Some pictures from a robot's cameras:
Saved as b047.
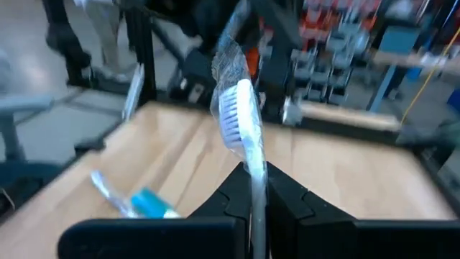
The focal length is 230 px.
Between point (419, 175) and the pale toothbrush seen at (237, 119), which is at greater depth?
Point (419, 175).
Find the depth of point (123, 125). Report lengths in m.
Approx. 0.579 m.
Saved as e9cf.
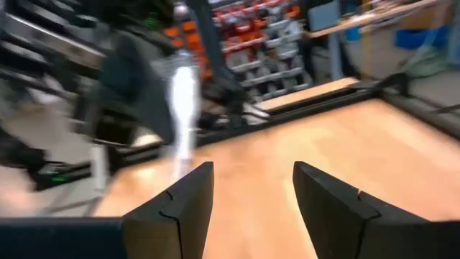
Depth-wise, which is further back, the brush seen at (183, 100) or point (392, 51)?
Point (392, 51).
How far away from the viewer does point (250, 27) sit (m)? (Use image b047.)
Approx. 0.210 m.
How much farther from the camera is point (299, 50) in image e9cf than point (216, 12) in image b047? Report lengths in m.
1.917 m.
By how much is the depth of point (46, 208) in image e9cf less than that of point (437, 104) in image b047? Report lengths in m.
2.326 m.
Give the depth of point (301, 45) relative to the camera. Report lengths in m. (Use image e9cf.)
Approx. 2.091 m.
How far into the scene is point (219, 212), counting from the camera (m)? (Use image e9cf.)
Approx. 0.411 m.
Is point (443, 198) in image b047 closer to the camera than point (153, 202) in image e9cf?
No.
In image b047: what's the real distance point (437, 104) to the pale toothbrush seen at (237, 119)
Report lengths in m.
Approx. 3.866 m.
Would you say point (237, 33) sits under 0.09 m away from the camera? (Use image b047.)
No.
